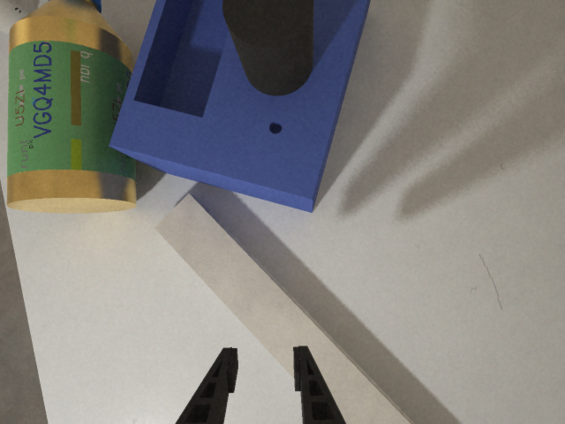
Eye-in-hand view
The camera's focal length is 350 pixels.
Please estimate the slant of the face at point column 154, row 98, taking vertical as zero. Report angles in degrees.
0°
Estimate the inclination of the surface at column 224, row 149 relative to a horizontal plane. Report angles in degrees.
0°
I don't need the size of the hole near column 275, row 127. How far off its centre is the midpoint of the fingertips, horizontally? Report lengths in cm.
11 centimetres
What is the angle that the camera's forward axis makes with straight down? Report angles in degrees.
7°
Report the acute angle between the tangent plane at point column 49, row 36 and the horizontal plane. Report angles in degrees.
15°
